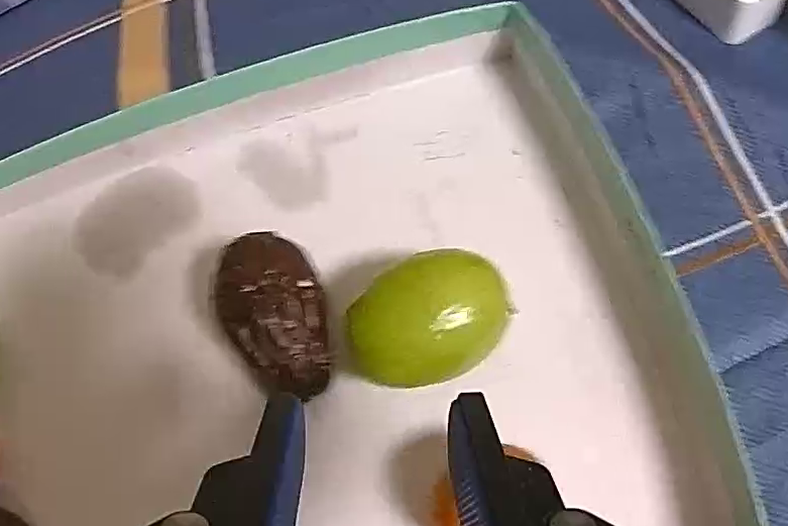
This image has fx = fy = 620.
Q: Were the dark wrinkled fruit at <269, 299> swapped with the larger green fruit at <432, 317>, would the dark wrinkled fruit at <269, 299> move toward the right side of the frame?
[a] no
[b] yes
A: b
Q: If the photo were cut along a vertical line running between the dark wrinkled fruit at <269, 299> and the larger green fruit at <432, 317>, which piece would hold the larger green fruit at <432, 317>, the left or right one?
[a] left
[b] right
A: b
